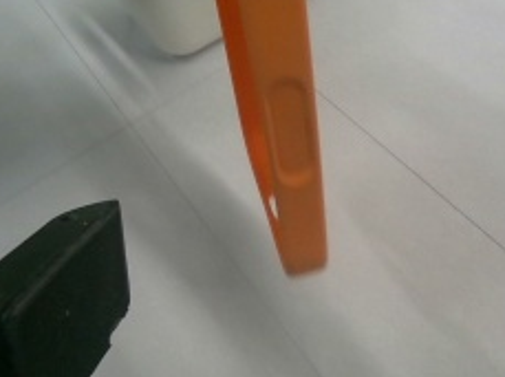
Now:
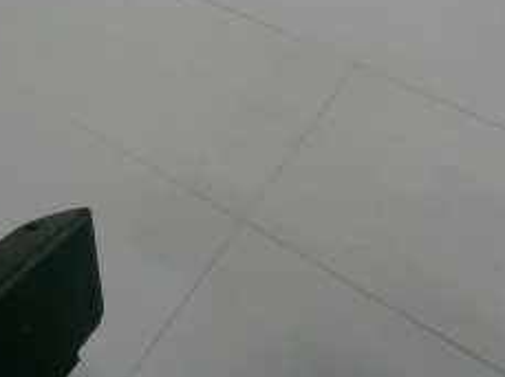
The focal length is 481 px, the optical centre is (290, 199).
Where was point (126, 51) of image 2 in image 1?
[454, 354]
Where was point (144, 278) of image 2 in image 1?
out of view
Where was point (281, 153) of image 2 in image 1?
out of view
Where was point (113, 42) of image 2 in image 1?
[437, 332]
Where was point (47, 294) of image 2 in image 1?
on the gripper
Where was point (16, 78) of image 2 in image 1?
[308, 342]
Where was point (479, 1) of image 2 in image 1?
out of view
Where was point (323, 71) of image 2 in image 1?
out of view
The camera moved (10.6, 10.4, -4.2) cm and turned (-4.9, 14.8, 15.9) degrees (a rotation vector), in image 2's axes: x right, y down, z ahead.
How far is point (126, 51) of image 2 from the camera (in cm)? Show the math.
In image 1: (454, 354)
Lens distortion: small
Corrected for the turn = (454, 354) rotated by (4.9, -14.8, -15.9) degrees = (351, 272)
Disparity in x = 351 - 126 = 225 px
Pixels from centre = 351 - 290 = 61 px
Depth = (focal length * move right - pixels from centre * move ahead) / disparity = (481 * 10.6 - 61 * (-4.2)) / 225 = (5098.6 - (-256.2)) / 225 = 5354.8 / 225 = 23.8 cm
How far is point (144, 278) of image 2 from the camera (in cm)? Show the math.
In image 1: out of view, so can't triangulate
Estimated depth ~ 18.7 cm
